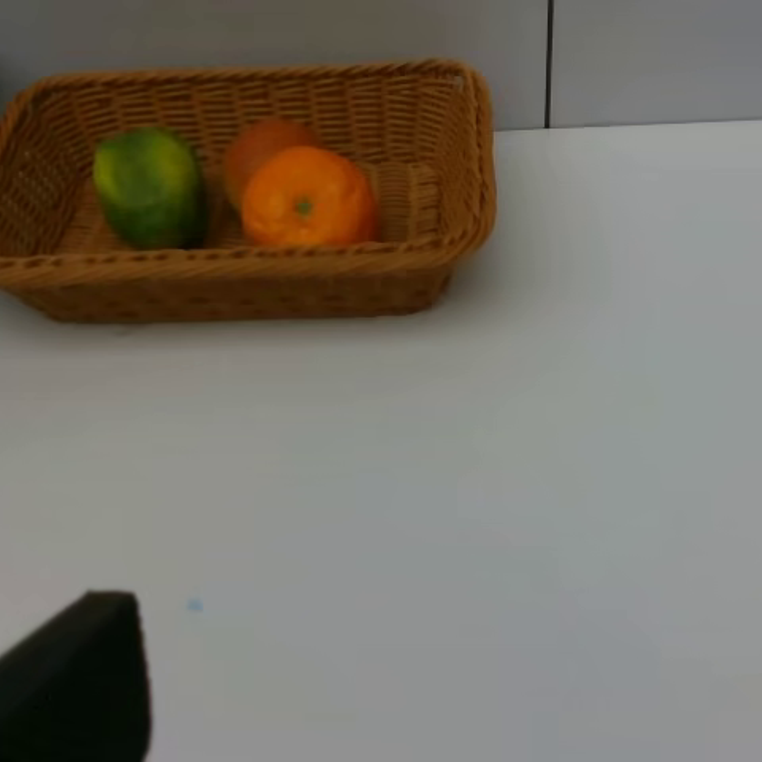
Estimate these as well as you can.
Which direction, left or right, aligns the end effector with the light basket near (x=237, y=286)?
left

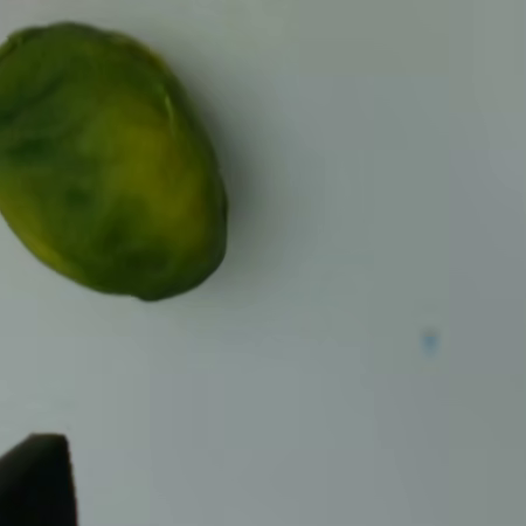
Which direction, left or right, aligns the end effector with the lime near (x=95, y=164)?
left

